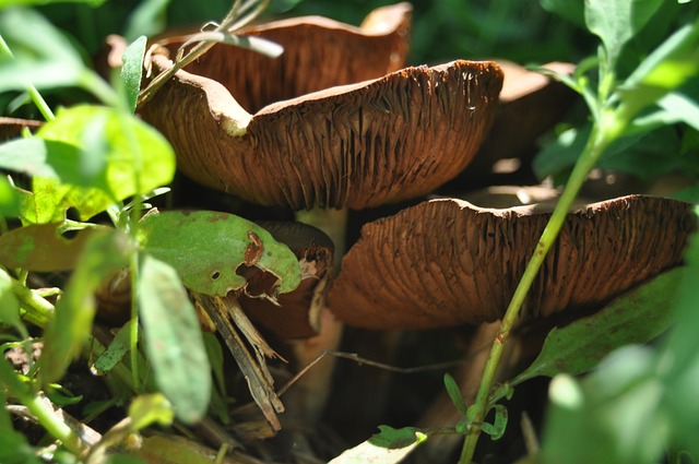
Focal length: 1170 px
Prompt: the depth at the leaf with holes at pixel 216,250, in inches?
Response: Approximately 9 in.

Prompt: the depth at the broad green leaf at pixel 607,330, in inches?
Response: Approximately 9 in.

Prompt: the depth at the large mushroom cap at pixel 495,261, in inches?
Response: Approximately 9 in.

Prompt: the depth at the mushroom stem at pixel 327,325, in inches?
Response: Approximately 11 in.

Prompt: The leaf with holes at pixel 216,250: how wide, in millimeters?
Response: Approximately 16 mm.

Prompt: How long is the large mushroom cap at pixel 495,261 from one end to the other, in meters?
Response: Approximately 0.07 m.

